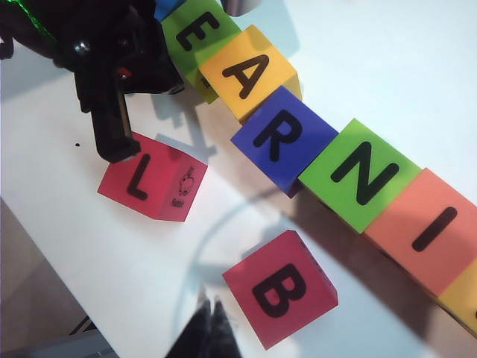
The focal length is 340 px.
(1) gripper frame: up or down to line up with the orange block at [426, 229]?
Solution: down
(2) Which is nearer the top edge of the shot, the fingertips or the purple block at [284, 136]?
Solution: the purple block at [284, 136]
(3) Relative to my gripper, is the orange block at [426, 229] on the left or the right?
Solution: right
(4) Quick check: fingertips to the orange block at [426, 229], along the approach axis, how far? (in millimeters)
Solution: about 86 mm
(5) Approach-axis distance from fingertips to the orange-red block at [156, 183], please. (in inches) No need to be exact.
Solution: about 5 in
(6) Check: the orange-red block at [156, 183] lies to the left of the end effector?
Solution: yes
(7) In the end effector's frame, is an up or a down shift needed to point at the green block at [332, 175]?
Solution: down
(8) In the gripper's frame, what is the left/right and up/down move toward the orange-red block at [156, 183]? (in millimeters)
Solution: 53 mm to the left, then 43 mm down
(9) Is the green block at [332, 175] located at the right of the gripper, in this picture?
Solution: yes
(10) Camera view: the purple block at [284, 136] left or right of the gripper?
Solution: right
